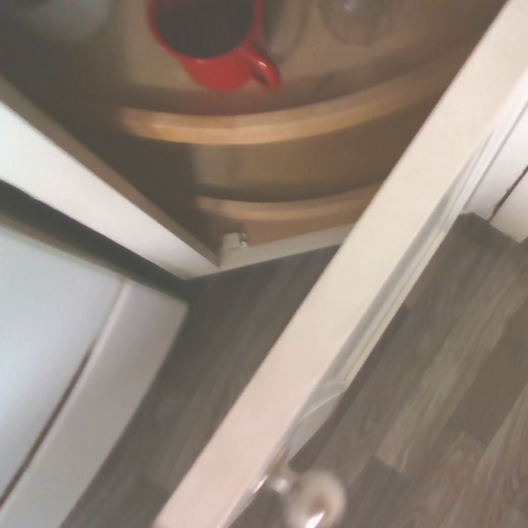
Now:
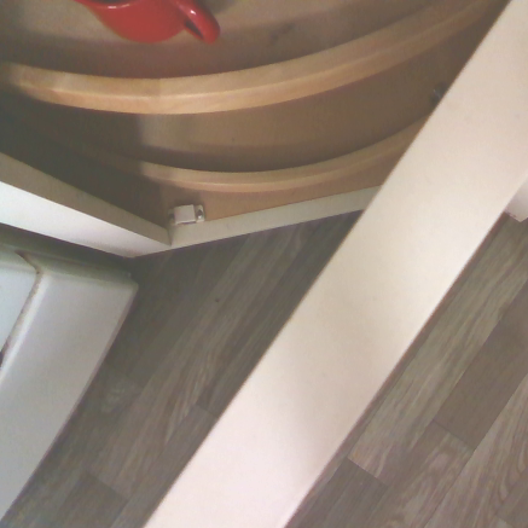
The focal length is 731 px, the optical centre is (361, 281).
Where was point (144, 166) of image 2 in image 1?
[200, 199]
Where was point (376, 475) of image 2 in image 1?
[400, 471]
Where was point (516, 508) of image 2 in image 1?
[527, 497]
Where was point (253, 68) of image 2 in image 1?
[305, 106]
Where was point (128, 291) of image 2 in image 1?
[183, 307]
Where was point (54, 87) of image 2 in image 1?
[154, 124]
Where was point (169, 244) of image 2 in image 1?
[218, 267]
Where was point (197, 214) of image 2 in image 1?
[241, 240]
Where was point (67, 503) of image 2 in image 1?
[124, 503]
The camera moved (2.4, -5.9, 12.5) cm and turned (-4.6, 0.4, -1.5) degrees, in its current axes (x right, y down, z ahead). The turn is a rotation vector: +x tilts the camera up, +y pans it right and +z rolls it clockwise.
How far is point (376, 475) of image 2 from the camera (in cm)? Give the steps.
In image 1: (400, 471)
Lens distortion: small
Corrected for the turn = (400, 471) rotated by (4.6, -0.4, 1.5) degrees = (390, 410)
Parallax in y = 410 − 475 = -65 px
Pixels from centre = 410 − 281 = 129 px
Depth = (focal length × move down − pixels from centre × move ahead) ÷ parallax = (731 × (-5.9) − 129 × 12.5) ÷ (-65) = (-4312.9 − 1612.5) ÷ (-65) = -5925.4 ÷ (-65) = 91.2 cm
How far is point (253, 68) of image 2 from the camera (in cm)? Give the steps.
In image 1: (305, 106)
Lens distortion: small
Corrected for the turn = (305, 106) rotated by (4.6, -0.4, 1.5) degrees = (304, 41)
Parallax in x = 304 − 253 = 51 px
Pixels from centre = 304 − 361 = -57 px
Depth = (focal length × move right − pixels from centre × move ahead) ÷ parallax = (731 × 2.4 − (-57) × 12.5) ÷ 51 = (1754.4 − (-712.5)) ÷ 51 = 2466.9 ÷ 51 = 48.4 cm
